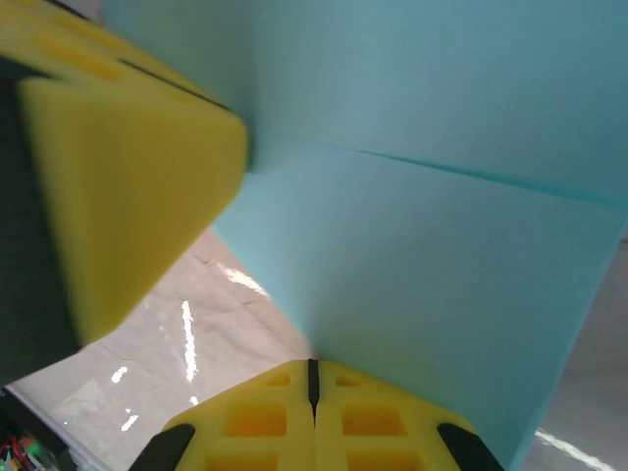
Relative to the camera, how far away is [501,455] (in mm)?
76

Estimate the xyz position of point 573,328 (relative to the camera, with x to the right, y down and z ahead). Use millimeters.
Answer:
(40, 14, 58)

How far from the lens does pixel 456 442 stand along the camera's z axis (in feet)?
0.19

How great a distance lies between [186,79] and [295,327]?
59 millimetres

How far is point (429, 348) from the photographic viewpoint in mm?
74

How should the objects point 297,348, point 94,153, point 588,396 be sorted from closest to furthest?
point 94,153
point 588,396
point 297,348

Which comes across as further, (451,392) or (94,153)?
(451,392)

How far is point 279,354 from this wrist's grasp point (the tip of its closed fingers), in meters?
0.01

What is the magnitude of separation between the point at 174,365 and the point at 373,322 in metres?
0.09

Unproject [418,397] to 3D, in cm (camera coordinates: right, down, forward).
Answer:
(2.1, 3.2, 7.5)

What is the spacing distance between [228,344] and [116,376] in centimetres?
9.4

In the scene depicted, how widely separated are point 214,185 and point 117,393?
16.3 cm

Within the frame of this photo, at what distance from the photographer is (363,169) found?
0.07m

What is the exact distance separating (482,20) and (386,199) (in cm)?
2.9

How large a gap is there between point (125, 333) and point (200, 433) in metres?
0.10

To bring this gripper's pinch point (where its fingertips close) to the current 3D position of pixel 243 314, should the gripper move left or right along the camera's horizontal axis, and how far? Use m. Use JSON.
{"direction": "left", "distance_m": 0.019}

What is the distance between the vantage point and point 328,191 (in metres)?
0.07

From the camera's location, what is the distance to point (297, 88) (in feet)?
0.21

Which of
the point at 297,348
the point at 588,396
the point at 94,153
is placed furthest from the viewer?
the point at 297,348

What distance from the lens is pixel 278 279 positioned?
0.09 metres

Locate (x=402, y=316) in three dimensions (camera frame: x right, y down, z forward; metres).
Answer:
(0.018, 0.015, 0.074)

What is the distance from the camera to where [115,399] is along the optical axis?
0.620 ft

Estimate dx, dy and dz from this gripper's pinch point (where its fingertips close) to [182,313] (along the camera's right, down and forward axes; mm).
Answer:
(-40, -12, 25)

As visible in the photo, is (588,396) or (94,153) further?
(588,396)

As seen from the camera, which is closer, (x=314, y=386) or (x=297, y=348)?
(x=314, y=386)

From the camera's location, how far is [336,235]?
74 mm

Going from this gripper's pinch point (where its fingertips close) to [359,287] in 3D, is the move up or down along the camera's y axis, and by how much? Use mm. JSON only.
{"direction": "up", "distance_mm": 25}
